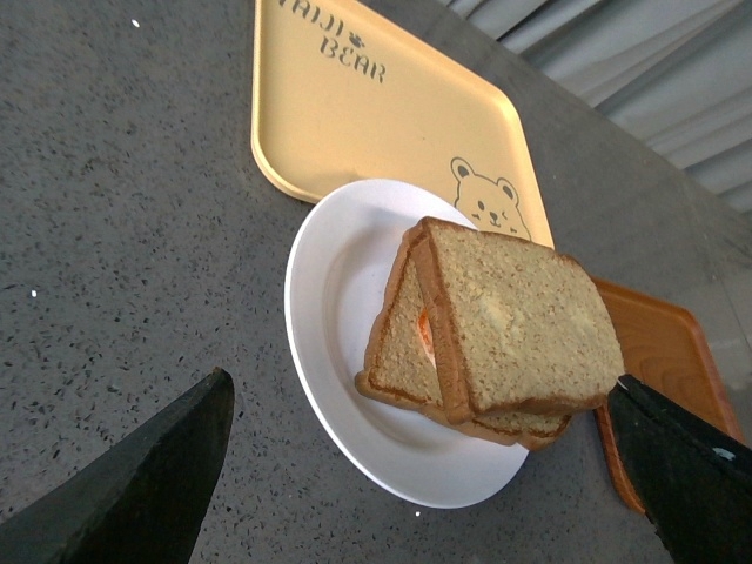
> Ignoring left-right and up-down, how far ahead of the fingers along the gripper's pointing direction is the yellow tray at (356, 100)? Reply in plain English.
The approach-axis offset between the TCP and the yellow tray at (356, 100) is 12.3 inches.
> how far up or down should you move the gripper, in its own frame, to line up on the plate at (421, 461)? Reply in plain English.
For the arm to point straight at the plate at (421, 461), its up/down shift in the gripper's own frame is 5.4 inches down.
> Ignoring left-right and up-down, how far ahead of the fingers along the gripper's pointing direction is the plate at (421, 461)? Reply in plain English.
Along the gripper's pointing direction, the plate at (421, 461) lies ahead of the fingertips by 3.7 inches.
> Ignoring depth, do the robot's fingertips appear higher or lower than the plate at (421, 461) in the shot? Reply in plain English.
In the shot, the robot's fingertips appear higher than the plate at (421, 461).
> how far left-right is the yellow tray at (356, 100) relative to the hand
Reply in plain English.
Compared with the fingertips, the yellow tray at (356, 100) sits off to the side by 0.9 inches left.
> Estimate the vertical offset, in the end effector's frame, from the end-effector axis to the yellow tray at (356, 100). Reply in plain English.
To line the gripper up with the yellow tray at (356, 100) in its own frame, it must move 0.5 inches up.
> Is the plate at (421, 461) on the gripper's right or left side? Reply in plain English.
The plate at (421, 461) lies to the gripper's right.
